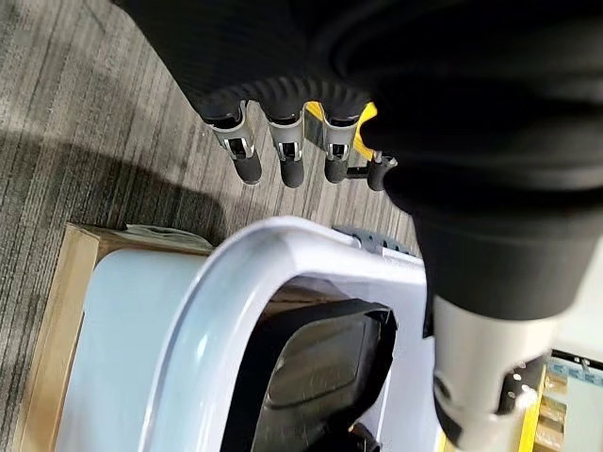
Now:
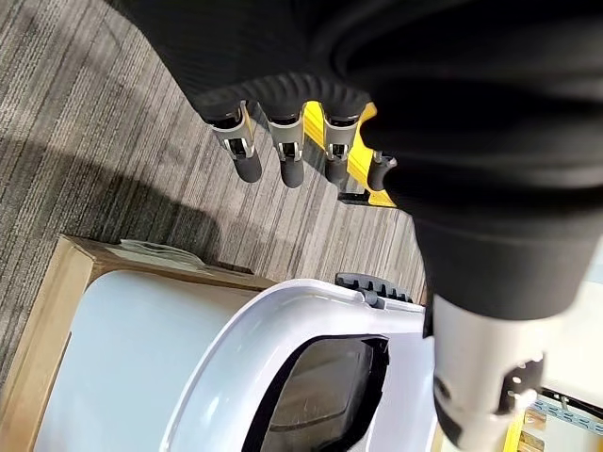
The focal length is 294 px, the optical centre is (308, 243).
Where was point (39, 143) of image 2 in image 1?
[35, 133]
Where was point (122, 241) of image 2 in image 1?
[128, 226]
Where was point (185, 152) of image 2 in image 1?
[180, 133]
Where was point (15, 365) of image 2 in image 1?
[37, 351]
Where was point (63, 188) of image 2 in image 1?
[64, 177]
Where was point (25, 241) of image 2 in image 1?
[34, 231]
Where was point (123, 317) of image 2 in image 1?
[129, 290]
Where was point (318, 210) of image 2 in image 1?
[322, 186]
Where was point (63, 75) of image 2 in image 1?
[51, 63]
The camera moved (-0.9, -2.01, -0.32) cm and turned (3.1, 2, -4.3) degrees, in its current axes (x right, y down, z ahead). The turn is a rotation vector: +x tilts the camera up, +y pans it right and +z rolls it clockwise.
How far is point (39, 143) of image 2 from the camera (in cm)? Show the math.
Match in image 1: (35, 133)
Lens distortion: small
With the camera's turn undone = (35, 133) rotated by (-3.1, -2, 4.3) degrees = (30, 127)
Disparity in y = 127 - 143 = -16 px
Pixels from centre = 127 - 243 = -116 px
Depth = (focal length · move down - pixels from centre · move ahead) / disparity = (294 · (-2.01) - (-116) · (-0.32)) / (-16) = (-590.94 - 37.12) / (-16) = -628.06 / (-16) = 39.3 cm
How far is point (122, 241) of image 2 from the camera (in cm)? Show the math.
Match in image 1: (128, 226)
Lens distortion: small
With the camera's turn undone = (128, 226) rotated by (-3.1, -2, 4.3) degrees = (115, 228)
Disparity in y = 228 - 241 = -13 px
Pixels from centre = 228 - 243 = -15 px
Depth = (focal length · move down - pixels from centre · move ahead) / disparity = (294 · (-2.01) - (-15) · (-0.32)) / (-13) = (-590.94 - 4.8) / (-13) = -595.74 / (-13) = 45.8 cm
